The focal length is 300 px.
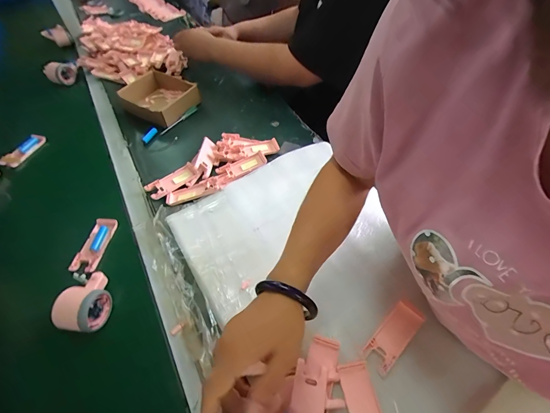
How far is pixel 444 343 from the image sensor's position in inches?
15.95

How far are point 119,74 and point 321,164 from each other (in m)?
0.658

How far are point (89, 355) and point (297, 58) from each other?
762 mm

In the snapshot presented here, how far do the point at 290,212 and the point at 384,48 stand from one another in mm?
364

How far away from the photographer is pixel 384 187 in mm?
286

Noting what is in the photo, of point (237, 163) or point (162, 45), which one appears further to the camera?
point (162, 45)

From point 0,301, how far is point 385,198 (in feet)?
2.989

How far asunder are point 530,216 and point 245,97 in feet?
2.391

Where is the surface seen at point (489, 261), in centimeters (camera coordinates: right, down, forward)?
(15.7, 4.0, 21.9)

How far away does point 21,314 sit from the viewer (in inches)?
29.90

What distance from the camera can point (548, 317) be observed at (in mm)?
208

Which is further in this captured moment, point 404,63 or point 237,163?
point 237,163

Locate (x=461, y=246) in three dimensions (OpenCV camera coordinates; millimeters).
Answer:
(147, 32, 236)

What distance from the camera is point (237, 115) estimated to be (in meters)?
0.768

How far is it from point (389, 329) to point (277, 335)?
0.709 feet

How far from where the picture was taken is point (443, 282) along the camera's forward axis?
25.1 centimetres

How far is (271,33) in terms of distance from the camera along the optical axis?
1.051m

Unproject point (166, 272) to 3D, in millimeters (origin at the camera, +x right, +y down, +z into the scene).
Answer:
(-175, 106, 484)

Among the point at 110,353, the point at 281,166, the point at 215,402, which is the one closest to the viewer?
the point at 215,402

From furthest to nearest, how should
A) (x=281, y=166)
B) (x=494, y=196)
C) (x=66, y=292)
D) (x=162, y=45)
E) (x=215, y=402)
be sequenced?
(x=162, y=45)
(x=281, y=166)
(x=66, y=292)
(x=215, y=402)
(x=494, y=196)

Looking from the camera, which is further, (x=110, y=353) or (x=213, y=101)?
(x=213, y=101)

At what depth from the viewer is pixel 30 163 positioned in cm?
69.4

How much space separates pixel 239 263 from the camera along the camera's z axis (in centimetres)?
49.3
